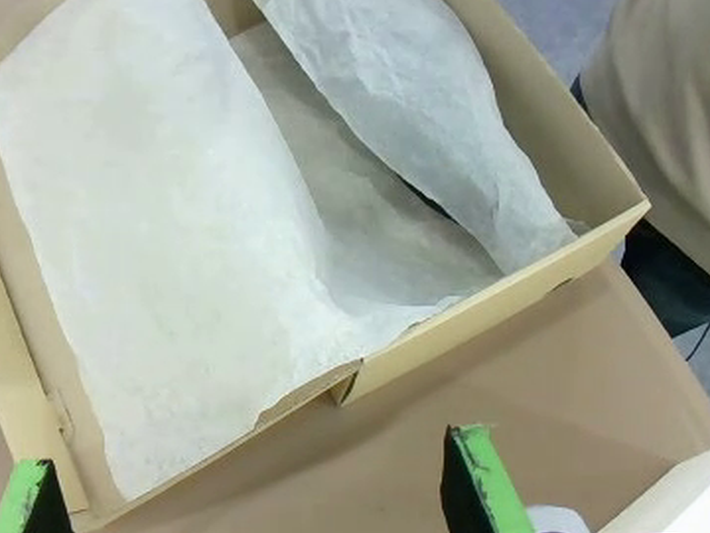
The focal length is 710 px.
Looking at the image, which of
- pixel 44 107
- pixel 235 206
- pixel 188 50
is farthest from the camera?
pixel 44 107

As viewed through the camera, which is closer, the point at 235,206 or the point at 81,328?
the point at 235,206

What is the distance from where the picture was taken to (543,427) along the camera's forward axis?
47.4cm

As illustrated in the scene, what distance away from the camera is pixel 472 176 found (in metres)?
0.444

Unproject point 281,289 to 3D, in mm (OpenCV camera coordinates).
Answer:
(-39, 12, 376)

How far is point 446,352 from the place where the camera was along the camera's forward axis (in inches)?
19.25

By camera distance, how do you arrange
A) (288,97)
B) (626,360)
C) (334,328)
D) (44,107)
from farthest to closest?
(288,97), (626,360), (44,107), (334,328)

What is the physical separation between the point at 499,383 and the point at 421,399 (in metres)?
0.058

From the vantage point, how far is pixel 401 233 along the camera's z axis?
1.709 ft

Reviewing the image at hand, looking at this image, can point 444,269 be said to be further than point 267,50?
No

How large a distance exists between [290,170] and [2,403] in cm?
22.8

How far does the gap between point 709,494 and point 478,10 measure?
1.155 feet

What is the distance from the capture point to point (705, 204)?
60.9 centimetres

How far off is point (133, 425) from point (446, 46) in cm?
31.1

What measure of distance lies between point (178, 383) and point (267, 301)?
3.01 inches

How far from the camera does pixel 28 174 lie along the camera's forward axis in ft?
1.522

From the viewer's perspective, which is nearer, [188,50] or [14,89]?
[188,50]

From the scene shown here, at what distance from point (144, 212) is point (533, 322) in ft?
0.920

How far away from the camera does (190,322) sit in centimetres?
39.8

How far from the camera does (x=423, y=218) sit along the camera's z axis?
0.527 m

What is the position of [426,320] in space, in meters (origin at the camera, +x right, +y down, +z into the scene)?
(0.038, 0.028, 0.368)

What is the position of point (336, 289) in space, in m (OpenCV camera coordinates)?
(-0.010, 0.012, 0.373)

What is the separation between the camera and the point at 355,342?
358 millimetres
